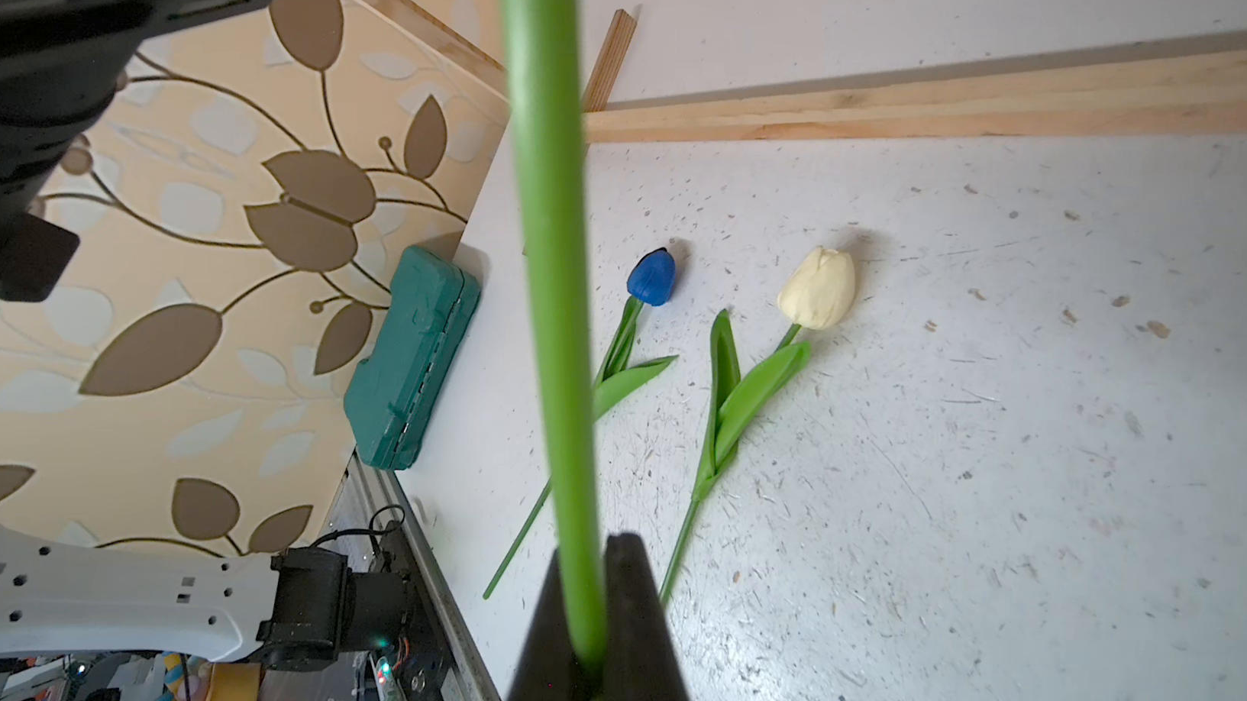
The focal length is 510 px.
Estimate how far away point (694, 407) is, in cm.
34.7
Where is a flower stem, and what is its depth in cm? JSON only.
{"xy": [518, 534], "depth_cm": 44.1}
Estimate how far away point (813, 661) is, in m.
0.25
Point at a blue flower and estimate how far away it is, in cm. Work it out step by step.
Pixel: (650, 280)
Edge pixels: (641, 300), (669, 253)
Apparent span = sqrt((669 - 641)^2 + (300 - 253)^2) = 55 px
Physical span ≈ 3.8 cm
Depth = focal length * physical span / apparent span = 510 * 3.8 / 55 = 35.2 cm
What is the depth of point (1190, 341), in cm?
19.0
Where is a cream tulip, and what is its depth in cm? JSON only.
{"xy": [814, 299], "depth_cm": 27.5}
